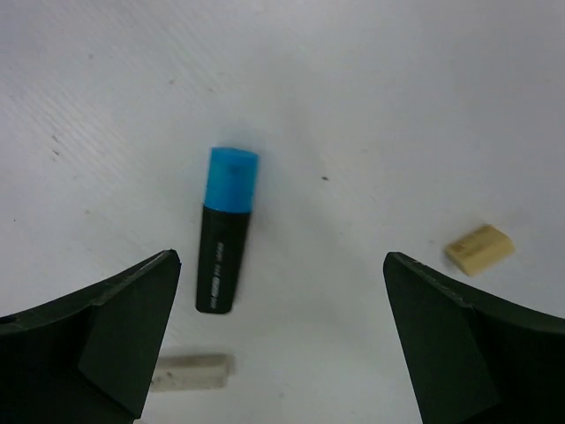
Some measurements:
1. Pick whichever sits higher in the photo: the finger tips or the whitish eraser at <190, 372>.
The finger tips
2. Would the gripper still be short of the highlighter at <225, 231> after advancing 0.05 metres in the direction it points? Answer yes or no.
No
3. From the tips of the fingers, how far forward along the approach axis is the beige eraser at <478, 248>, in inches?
1.6 inches
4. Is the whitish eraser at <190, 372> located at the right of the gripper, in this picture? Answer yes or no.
No
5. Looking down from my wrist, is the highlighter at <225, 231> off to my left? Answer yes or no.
Yes
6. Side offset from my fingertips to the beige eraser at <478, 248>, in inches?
Right 4.8 inches
